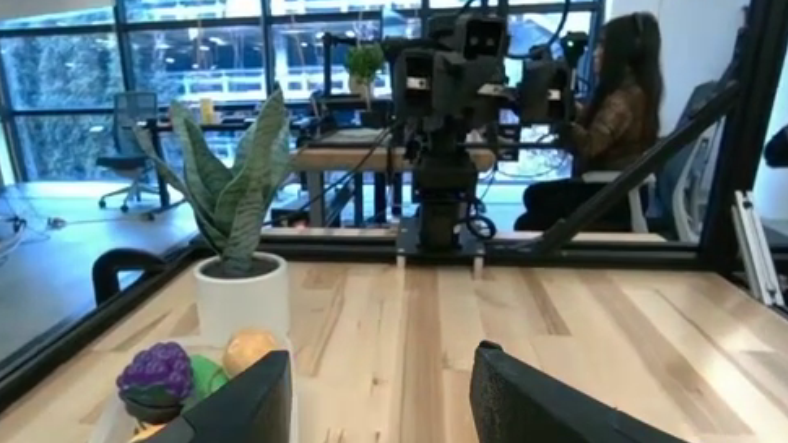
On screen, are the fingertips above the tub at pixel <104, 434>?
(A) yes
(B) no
A
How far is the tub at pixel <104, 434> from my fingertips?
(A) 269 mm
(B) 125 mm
A
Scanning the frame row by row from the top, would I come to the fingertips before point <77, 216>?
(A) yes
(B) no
B
